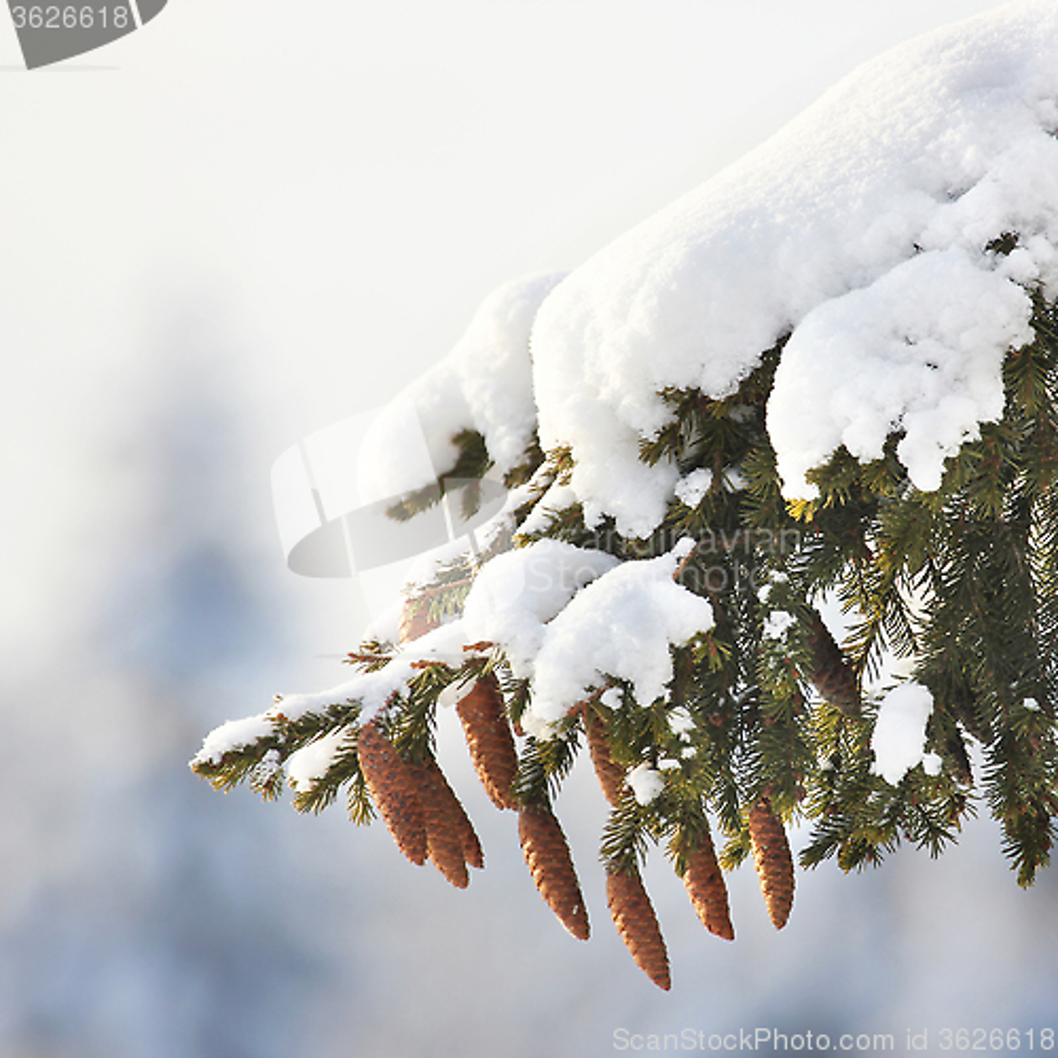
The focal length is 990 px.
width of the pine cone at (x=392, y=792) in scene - 33 millimeters
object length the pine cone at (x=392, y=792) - 110 millimeters
